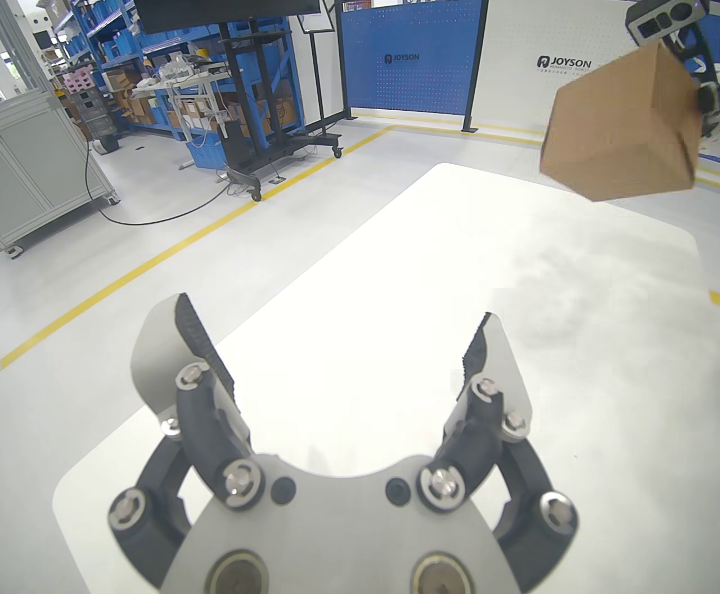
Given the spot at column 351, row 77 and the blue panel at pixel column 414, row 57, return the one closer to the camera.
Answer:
The blue panel at pixel column 414, row 57.
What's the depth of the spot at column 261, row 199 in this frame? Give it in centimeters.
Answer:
203.0 cm.
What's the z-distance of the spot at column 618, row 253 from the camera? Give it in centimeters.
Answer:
45.9 cm.
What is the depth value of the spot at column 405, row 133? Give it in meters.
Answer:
2.842 m.
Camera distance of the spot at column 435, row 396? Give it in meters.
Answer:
0.306 m.
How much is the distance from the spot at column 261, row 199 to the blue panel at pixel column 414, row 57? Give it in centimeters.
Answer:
217.5 cm.
